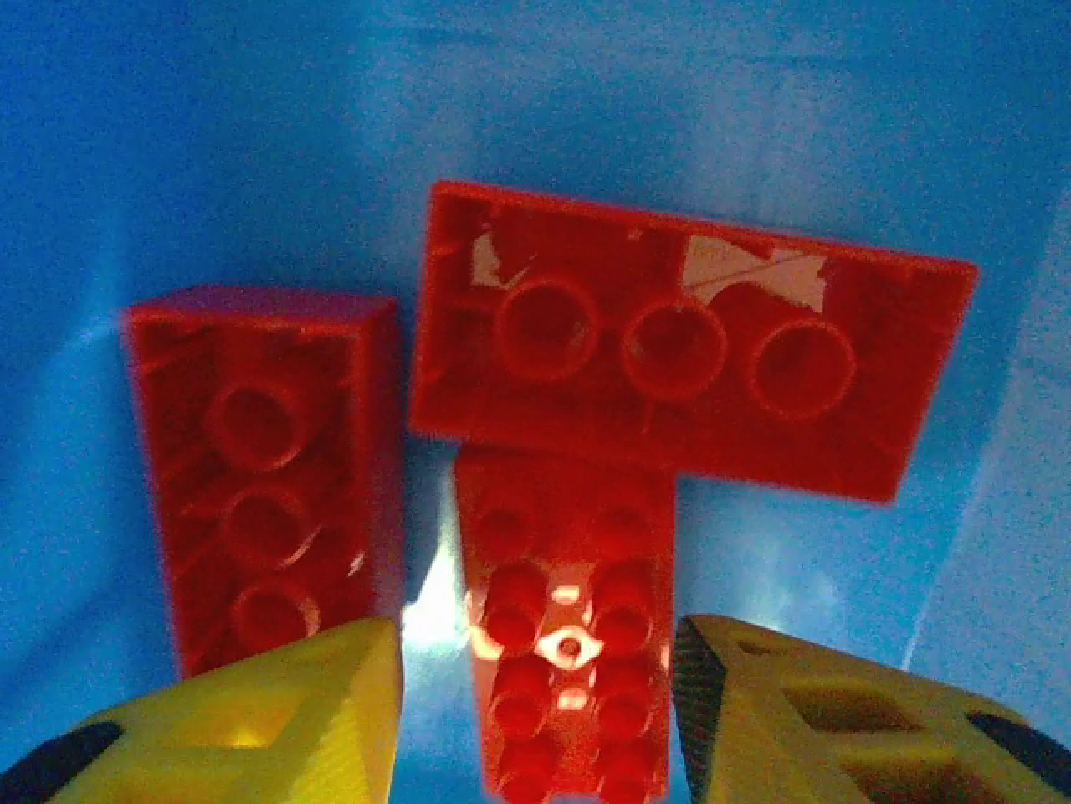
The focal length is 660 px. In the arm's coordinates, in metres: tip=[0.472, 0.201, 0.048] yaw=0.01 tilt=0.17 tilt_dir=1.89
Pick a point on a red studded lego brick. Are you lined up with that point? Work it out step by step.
Red studded lego brick: pixel (566, 628)
Spot straight below the gripper: (539, 636)
Offset right in the picture: about 0.004 m
Offset up in the picture: about -0.001 m
Picture right, in the arm's axes = (cos(yaw), sin(yaw)) = (cos(0.01), sin(0.01)) = (1.000, 0.010)
Picture up, in the arm's axes = (-sin(yaw), cos(yaw)) = (-0.010, 1.000)
Move = offset right * picture right + offset up * picture up = 0.004 * (1.000, 0.010) + (-0.001) * (-0.010, 1.000) = (0.004, -0.001) m
New position = tip + move = (0.472, 0.201) + (0.004, -0.001) = (0.476, 0.200) m
Length of the move = sqrt(0.004^2 + (-0.001)^2) = 0.004 m
Lined up (within 0.02 m)? 0.004 < 0.02, so yes
